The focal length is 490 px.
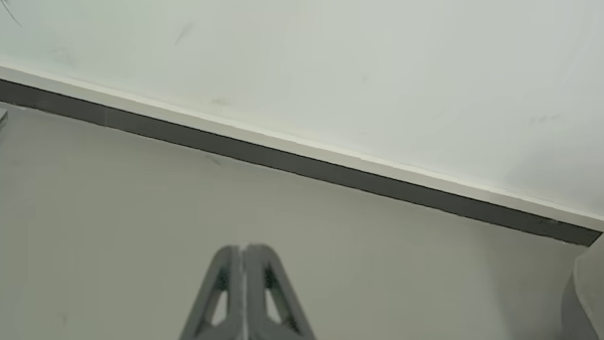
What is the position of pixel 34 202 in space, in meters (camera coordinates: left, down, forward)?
(0.369, 0.043, 0.634)

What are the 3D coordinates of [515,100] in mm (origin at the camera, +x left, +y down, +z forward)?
(-320, -104, 802)

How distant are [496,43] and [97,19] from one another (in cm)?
57.3

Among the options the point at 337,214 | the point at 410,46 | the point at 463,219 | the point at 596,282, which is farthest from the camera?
the point at 463,219

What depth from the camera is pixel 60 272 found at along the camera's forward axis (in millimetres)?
566

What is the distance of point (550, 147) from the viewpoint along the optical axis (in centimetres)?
85.5

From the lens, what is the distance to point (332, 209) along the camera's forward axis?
83.3cm

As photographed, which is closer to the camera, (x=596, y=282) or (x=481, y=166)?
(x=596, y=282)

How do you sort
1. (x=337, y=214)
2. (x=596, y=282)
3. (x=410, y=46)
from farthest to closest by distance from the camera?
(x=337, y=214), (x=410, y=46), (x=596, y=282)

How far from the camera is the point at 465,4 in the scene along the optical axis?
0.713 meters

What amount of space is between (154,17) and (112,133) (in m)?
0.211

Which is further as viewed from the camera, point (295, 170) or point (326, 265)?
point (295, 170)

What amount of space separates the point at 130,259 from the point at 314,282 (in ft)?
0.850

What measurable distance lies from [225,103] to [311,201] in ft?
0.708

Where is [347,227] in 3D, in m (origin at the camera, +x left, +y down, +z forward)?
(-0.073, 0.095, 0.808)

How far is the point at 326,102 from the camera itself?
31.37 inches

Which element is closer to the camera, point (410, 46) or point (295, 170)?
point (410, 46)

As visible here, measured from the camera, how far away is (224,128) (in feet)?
2.648

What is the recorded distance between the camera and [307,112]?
807mm

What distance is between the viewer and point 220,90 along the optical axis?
779 mm

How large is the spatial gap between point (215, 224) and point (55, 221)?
22.6 centimetres

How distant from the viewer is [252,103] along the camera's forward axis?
0.796 meters

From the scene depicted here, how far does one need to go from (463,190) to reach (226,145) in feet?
1.369
